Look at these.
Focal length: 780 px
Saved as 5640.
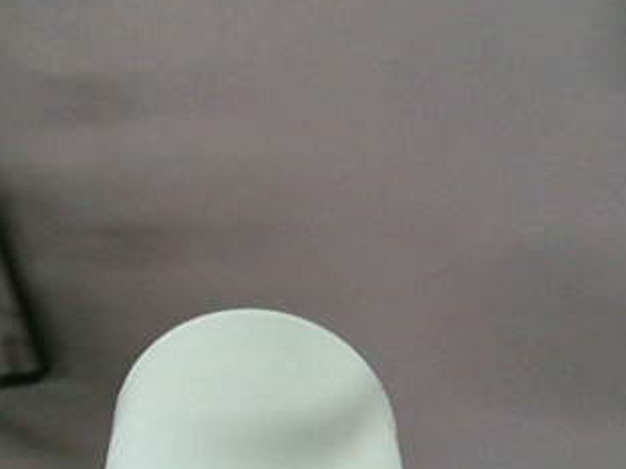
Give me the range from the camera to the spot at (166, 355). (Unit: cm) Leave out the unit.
16.6
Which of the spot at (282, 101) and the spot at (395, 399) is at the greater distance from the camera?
spot at (395, 399)
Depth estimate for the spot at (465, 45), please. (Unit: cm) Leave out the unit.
32.3
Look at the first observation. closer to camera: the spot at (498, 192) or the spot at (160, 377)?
spot at (160, 377)
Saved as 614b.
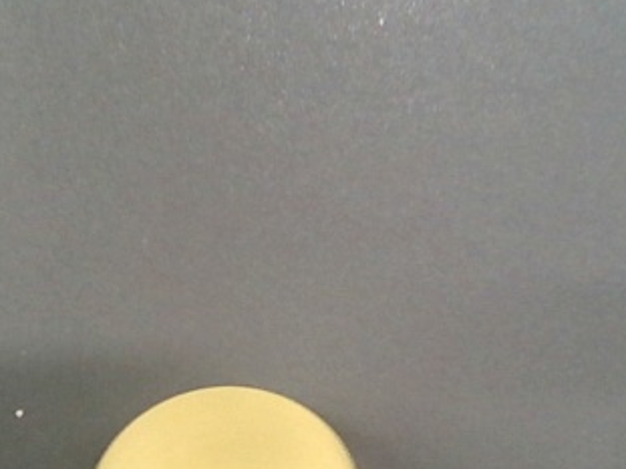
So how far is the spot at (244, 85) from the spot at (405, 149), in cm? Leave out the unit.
4.5
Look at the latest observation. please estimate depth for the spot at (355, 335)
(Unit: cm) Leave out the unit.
21.1
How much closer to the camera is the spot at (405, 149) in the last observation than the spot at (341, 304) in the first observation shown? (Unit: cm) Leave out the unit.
15.5
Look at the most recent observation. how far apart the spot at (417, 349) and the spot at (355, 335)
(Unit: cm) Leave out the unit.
1.8
